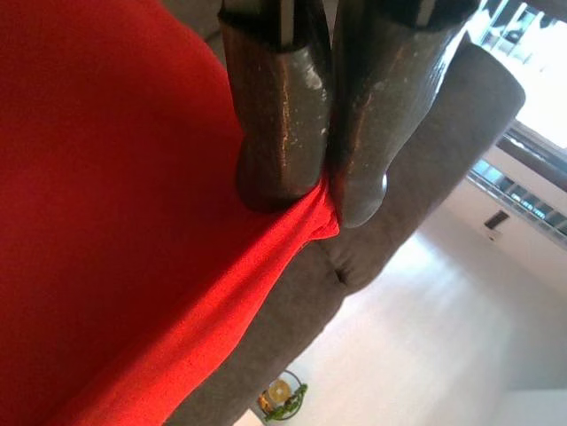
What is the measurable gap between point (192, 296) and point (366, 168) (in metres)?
0.05

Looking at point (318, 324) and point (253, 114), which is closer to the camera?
point (253, 114)

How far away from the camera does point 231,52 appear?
0.05 metres

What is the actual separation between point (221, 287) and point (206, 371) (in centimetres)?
2.4

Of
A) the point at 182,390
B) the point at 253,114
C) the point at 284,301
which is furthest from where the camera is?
the point at 284,301

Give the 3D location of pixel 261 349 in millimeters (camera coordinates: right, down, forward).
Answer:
(-37, 205, 541)

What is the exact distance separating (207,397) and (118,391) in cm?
48.5

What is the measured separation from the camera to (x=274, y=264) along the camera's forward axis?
0.08m

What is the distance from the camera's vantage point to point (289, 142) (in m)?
0.06

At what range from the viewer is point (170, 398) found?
8.1 cm

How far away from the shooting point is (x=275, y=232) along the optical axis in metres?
0.08

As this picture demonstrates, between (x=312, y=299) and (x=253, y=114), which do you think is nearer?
(x=253, y=114)

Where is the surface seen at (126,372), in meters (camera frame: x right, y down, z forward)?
(-0.034, 0.033, 0.075)

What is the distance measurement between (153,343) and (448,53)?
0.08 meters

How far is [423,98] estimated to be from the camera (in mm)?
57

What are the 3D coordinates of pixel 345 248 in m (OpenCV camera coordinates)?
(0.107, 0.056, 0.633)

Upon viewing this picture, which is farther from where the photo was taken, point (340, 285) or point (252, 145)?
point (340, 285)

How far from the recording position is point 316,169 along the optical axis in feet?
0.22

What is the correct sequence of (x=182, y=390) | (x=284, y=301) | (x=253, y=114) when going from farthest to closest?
(x=284, y=301) → (x=182, y=390) → (x=253, y=114)

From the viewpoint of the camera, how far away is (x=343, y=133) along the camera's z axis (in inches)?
2.49

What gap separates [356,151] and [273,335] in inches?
20.76

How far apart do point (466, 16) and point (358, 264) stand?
24.31 inches

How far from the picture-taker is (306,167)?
0.07m
